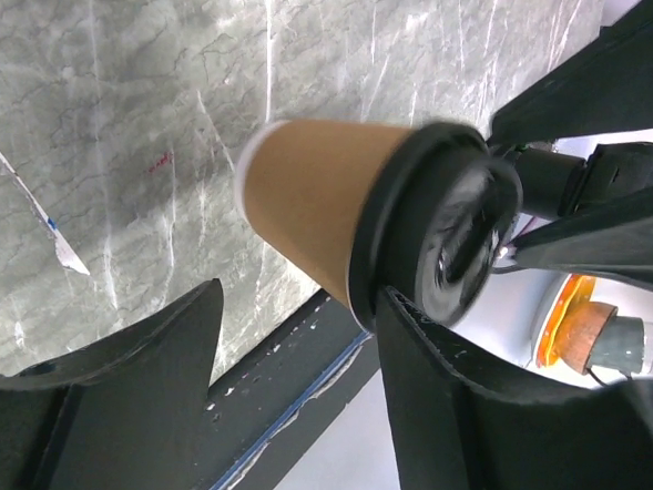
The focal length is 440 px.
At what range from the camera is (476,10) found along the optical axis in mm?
314

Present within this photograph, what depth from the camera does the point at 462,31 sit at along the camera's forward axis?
0.311 m

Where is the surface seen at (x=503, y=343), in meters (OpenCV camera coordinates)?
(0.265, 0.146, 0.654)

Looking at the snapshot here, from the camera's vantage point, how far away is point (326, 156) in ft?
0.541

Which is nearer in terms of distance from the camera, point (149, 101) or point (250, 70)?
point (149, 101)

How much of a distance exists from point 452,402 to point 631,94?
0.466 feet

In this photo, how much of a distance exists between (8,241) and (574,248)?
188 mm

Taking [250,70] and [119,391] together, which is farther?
[250,70]

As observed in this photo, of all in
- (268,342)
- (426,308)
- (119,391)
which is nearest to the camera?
(119,391)

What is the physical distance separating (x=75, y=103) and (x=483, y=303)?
1.585 feet

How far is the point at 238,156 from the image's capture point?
0.210 metres

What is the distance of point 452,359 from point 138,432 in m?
0.061

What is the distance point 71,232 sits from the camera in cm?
16.5

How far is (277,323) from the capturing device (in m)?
0.272

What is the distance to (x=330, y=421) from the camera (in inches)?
13.82

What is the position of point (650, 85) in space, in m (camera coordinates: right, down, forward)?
(0.109, -0.054, 0.147)

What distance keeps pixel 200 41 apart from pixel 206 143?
0.042m

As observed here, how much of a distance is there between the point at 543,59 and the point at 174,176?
0.402 m

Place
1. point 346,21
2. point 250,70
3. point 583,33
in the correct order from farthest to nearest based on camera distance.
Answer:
point 583,33 → point 346,21 → point 250,70

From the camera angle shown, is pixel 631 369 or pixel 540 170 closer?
pixel 540 170

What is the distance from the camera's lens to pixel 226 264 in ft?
0.743

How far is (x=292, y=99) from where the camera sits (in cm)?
22.1

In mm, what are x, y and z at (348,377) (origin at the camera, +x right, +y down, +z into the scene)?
(18, 105, 347)
